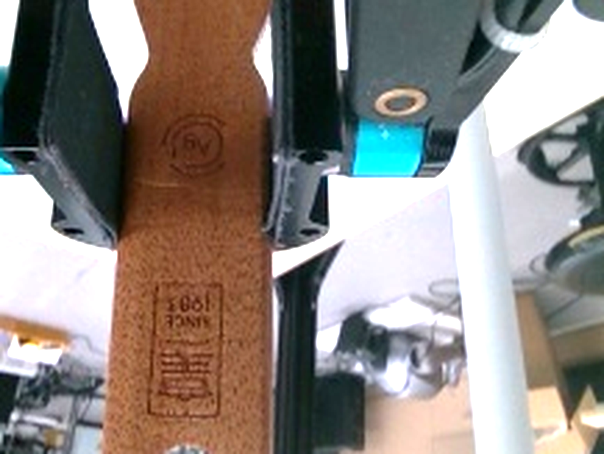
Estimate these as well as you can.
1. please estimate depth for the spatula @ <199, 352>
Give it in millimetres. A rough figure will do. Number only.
87
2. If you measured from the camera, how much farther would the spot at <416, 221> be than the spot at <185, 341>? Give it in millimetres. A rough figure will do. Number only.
1939
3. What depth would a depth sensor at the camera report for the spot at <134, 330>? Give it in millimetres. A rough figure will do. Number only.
88
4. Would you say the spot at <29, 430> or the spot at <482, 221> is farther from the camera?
spot at <29, 430>
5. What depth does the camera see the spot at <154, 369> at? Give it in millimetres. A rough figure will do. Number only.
87
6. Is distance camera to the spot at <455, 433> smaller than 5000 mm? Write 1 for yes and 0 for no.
1
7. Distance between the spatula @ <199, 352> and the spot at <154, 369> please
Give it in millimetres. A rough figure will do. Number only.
7
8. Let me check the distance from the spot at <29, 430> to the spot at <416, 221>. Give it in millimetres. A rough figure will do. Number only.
3731
